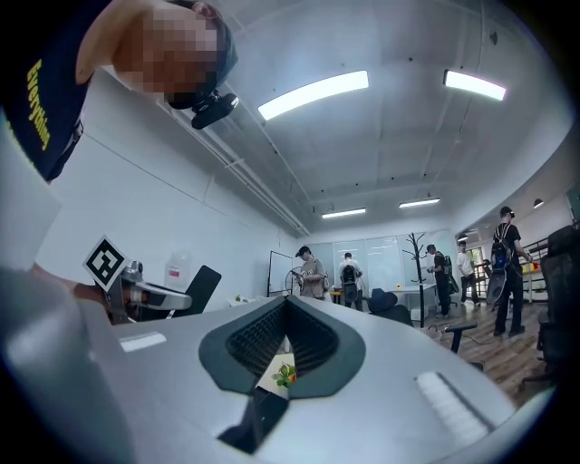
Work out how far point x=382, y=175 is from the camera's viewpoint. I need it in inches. About 127.2 inches.
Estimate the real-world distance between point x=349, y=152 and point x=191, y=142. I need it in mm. I get 3089 millimetres.
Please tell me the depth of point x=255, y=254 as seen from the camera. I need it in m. It's roughly 2.893 metres from the lens.
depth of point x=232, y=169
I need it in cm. Around 201.1 centimetres.
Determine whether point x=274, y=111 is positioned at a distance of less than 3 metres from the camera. Yes.
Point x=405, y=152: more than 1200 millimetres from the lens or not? Yes.
